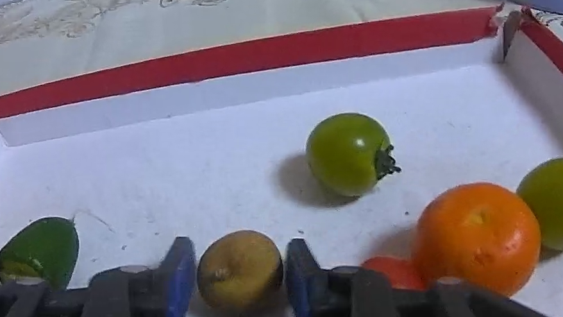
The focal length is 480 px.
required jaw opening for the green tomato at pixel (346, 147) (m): 0.033
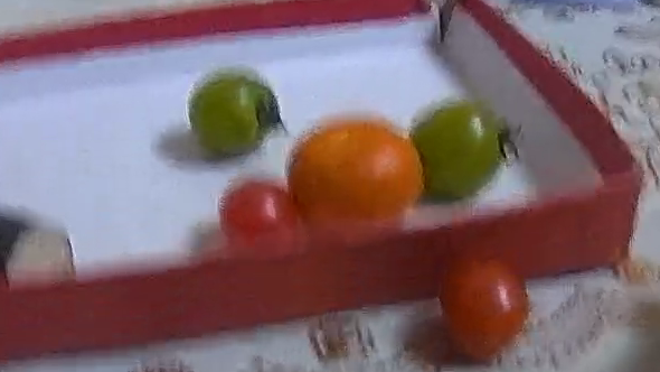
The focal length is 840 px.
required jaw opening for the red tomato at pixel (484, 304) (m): 0.024
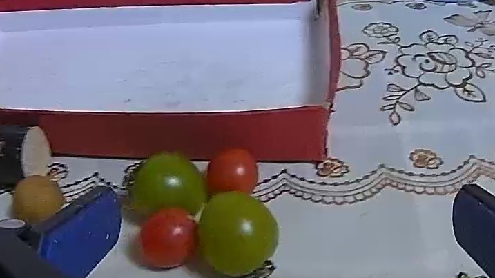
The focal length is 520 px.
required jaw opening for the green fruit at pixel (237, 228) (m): 0.033
